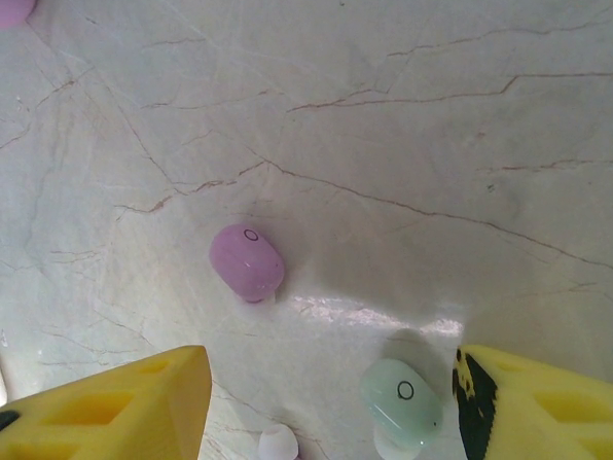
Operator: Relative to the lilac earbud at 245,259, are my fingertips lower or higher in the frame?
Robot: Lower.
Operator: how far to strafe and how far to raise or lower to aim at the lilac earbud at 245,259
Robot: Left by 2.2 cm, up by 1.6 cm.
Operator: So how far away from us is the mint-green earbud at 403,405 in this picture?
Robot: Approximately 9.4 cm.
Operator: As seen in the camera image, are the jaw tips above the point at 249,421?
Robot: Yes.
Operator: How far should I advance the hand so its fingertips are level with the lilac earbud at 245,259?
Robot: Approximately 2.0 cm.
